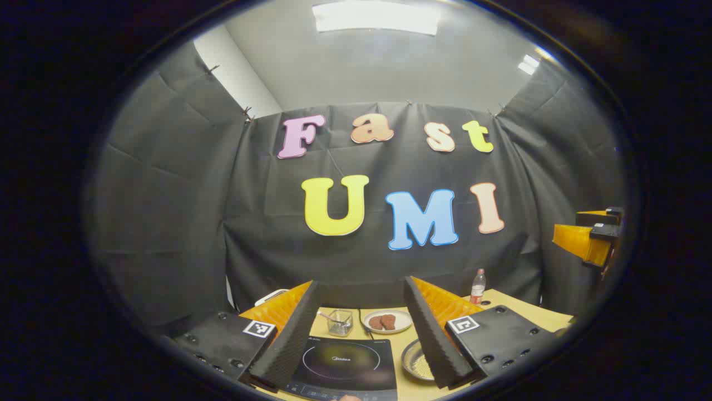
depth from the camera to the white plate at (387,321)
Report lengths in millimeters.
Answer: That's 605 millimeters.
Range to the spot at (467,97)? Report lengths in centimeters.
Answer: Depth: 187.2 centimeters.
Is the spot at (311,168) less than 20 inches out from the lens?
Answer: No.
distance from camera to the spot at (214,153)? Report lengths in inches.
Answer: Approximately 31.3 inches.
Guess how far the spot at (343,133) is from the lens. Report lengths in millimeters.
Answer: It's 1057 millimeters away.
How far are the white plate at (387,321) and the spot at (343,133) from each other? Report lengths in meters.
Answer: I'd say 1.202 meters.
